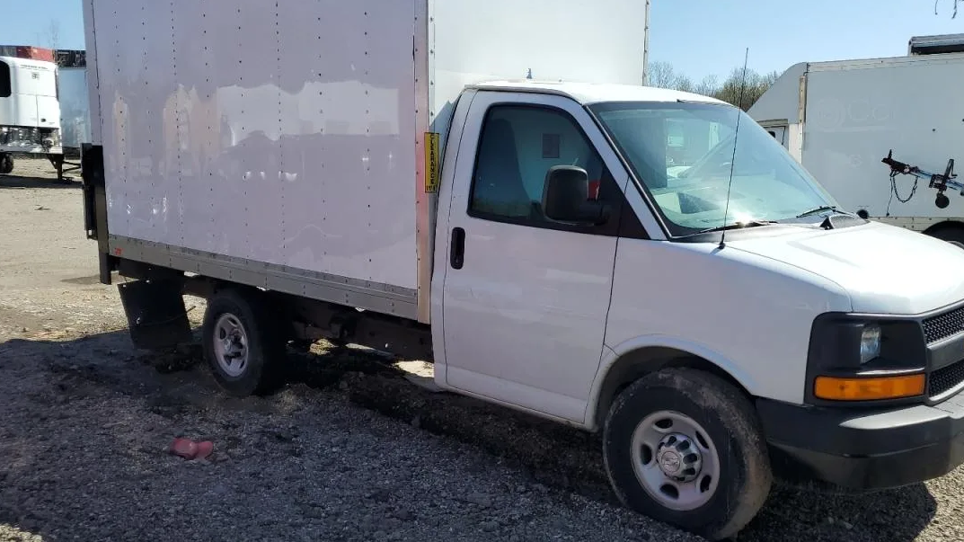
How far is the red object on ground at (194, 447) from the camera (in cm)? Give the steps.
Opposite edges: (170, 446), (212, 452)
True size ~ 27.3 cm
Size in the image = sqrt((212 - 170)**2 + (452 - 446)**2) = 42 px
Focal length ~ 900 px
Depth = focal length * true size / size in the image = 900 * 27.3 / 42 = 585.0 cm
